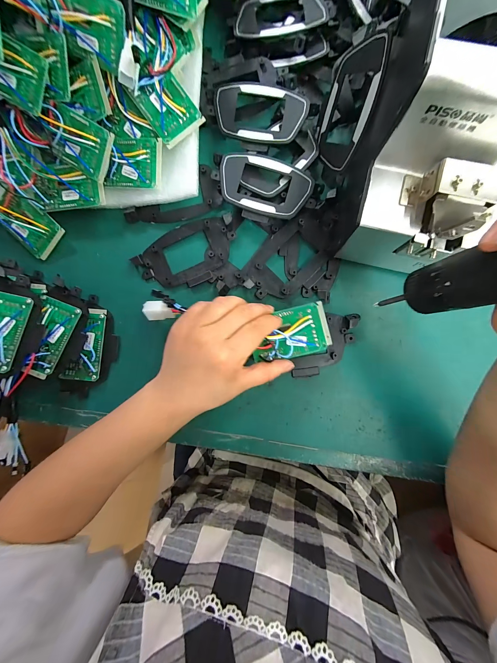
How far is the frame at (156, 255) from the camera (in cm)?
28.3
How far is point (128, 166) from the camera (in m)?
0.264
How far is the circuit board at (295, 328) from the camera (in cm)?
24.9
